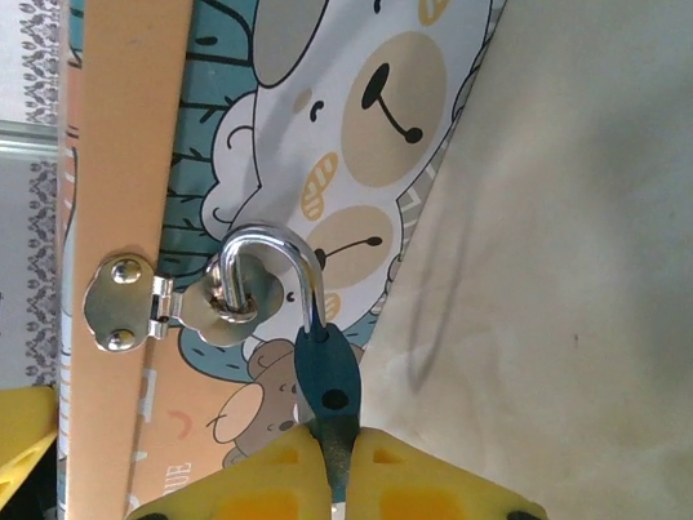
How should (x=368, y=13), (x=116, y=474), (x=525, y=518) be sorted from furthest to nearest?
(x=116, y=474) → (x=368, y=13) → (x=525, y=518)

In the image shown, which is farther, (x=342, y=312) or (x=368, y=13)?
(x=342, y=312)

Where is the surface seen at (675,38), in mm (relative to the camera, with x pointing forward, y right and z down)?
(71, 45, -31)

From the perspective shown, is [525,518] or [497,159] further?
[497,159]

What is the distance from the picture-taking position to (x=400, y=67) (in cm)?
9.3

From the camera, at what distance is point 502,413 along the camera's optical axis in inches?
3.81

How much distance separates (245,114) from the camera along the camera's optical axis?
0.09 meters

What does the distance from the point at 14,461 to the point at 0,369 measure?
61.7 cm

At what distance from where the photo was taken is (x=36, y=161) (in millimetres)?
739

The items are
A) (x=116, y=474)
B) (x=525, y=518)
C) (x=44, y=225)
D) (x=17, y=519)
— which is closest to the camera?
(x=525, y=518)

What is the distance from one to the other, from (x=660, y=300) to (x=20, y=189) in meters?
0.83

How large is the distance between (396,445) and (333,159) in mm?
53

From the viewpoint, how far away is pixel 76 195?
0.08 m

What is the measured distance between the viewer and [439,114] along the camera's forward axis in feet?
0.34

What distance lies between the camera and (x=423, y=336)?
4.60 inches

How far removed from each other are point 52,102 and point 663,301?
0.79 meters

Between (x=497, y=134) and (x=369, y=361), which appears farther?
(x=369, y=361)

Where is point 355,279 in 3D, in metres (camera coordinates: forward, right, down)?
(0.119, 0.002, 0.005)

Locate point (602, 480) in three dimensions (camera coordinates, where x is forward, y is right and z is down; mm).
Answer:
(79, 40, 35)

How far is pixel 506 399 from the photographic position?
3.77 inches

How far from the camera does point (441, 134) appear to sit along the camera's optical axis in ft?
0.35

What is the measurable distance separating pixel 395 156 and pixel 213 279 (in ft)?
0.14
